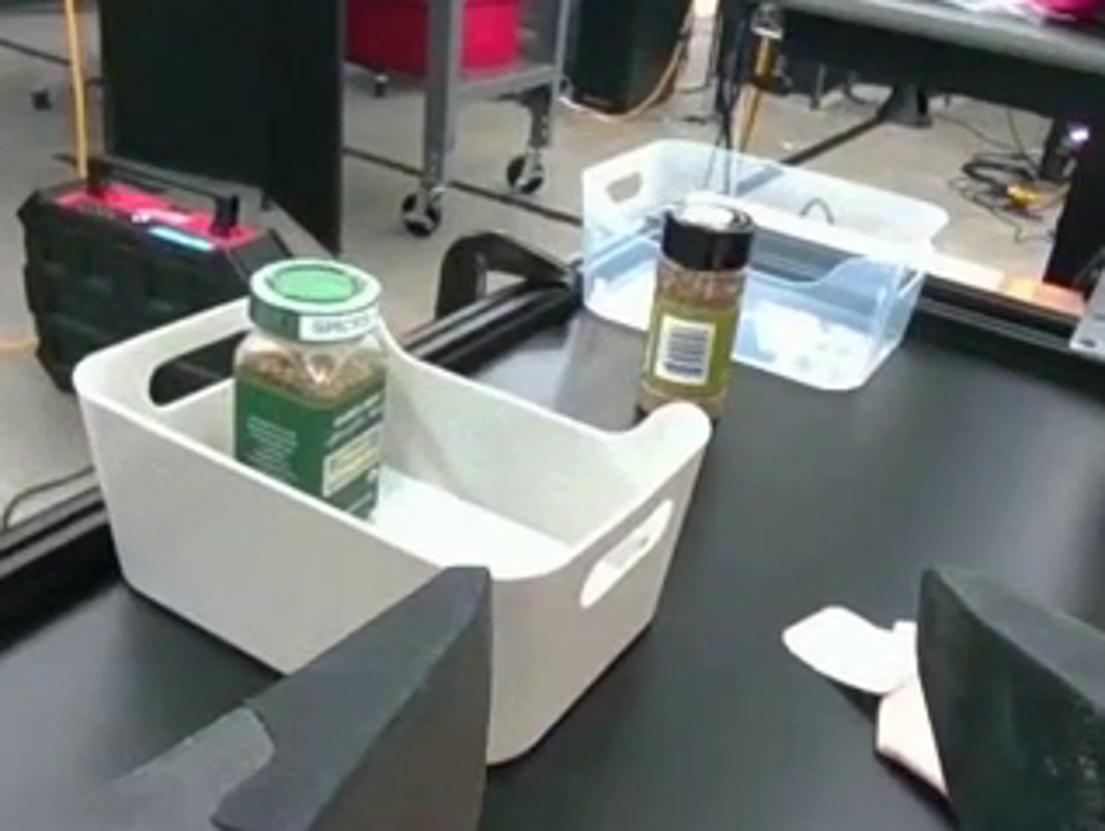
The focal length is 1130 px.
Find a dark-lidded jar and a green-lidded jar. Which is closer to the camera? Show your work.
Dark-lidded jar: pixel (696, 300), depth ≈ 54.1 cm
Green-lidded jar: pixel (314, 377), depth ≈ 39.1 cm
Depths: 39.1 < 54.1
Answer: green-lidded jar
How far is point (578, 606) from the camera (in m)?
0.344
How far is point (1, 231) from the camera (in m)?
2.853
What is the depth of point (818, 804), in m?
0.359
